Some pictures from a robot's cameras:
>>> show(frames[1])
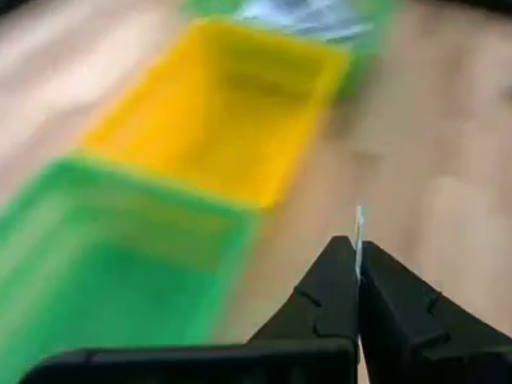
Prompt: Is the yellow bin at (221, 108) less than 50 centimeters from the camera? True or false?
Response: True.

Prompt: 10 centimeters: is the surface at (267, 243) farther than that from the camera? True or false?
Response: True.

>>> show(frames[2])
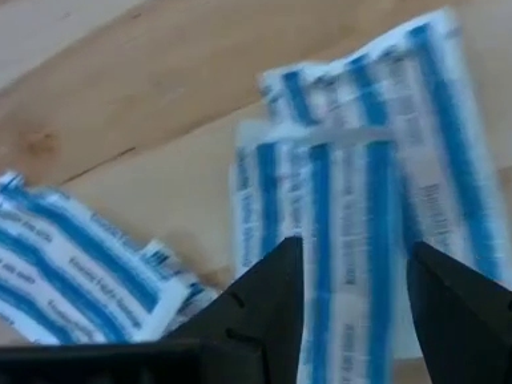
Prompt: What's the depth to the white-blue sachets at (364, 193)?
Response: That's 11.1 centimeters.

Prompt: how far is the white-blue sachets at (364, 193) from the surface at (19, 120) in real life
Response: They're about 12.8 centimeters apart.

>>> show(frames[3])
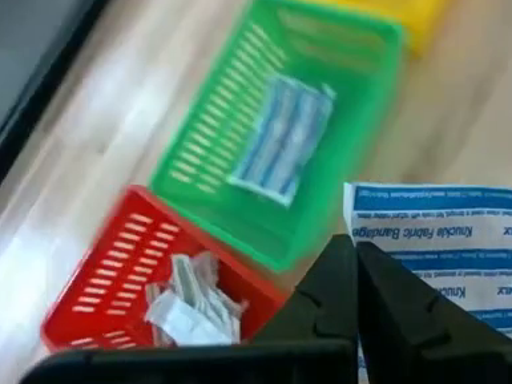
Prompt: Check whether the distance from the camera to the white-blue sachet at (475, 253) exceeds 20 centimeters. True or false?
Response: False.

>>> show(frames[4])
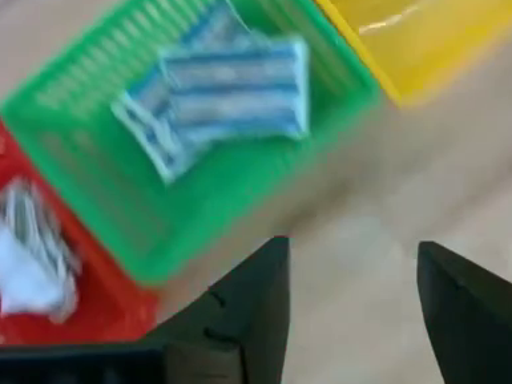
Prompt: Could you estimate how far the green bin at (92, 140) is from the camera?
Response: I'd estimate 26.3 centimeters.

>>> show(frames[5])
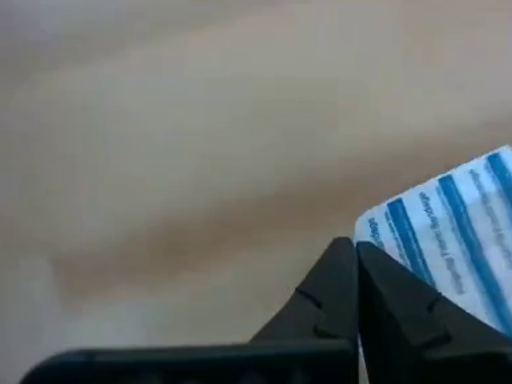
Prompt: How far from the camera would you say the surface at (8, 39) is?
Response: 13.7 centimeters from the camera.

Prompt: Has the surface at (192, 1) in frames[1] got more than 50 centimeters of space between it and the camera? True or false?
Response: False.

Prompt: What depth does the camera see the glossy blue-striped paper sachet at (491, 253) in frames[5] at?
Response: I'd estimate 11.2 centimeters.

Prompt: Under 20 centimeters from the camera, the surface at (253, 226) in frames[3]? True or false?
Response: False.

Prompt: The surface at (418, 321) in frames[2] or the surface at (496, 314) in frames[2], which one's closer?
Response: The surface at (496, 314) in frames[2] is closest.

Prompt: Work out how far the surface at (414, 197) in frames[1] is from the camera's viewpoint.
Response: It's 29.2 centimeters away.

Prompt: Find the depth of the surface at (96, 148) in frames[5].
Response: Roughly 13.2 centimeters from the viewpoint.

